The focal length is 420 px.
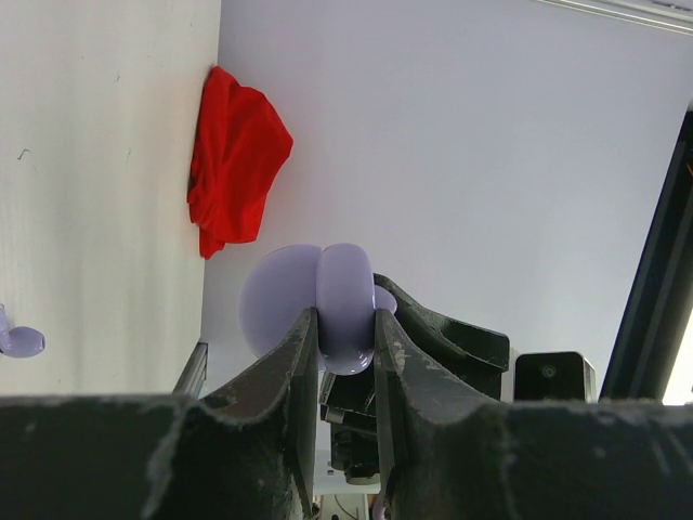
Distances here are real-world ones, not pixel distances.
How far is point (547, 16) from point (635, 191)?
16.00 inches

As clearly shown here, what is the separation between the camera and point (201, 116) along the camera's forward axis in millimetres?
558

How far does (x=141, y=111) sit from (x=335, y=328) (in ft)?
1.001

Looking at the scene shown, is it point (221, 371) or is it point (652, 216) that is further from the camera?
point (652, 216)

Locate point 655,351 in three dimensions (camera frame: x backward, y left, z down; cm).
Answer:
(-203.7, -147.6, 45.1)

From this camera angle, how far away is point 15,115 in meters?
0.188

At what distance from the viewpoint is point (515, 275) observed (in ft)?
2.939

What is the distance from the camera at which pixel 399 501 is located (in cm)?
7.1

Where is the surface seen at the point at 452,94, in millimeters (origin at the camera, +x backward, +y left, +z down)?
(-777, -183, -303)

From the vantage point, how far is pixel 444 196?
825 mm

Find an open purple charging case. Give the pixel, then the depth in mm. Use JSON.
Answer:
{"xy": [344, 293], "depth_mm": 137}

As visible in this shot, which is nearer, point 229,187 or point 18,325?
point 18,325

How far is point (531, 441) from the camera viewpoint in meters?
0.032

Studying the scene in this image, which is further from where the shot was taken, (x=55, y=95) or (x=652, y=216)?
(x=652, y=216)

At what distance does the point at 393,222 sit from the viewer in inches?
32.37

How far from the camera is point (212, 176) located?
1.820 ft

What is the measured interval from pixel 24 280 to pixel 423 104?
703mm

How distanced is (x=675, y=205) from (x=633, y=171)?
1.523 metres
